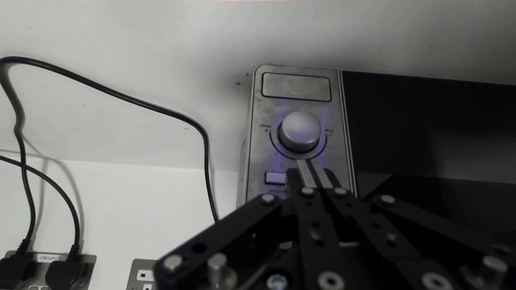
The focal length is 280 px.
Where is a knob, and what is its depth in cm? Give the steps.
Position in the image: (300, 131)
Edge pixels: (291, 151), (308, 113)
Apparent size = √((308 - 291)² + (151 - 113)²) = 42 px
Actual size ≈ 3.3 cm
Depth = focal length × actual size / apparent size = 280 × 3.3 / 42 = 22.0 cm
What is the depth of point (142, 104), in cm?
33.2
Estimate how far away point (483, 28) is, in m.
0.22
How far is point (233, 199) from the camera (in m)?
0.51
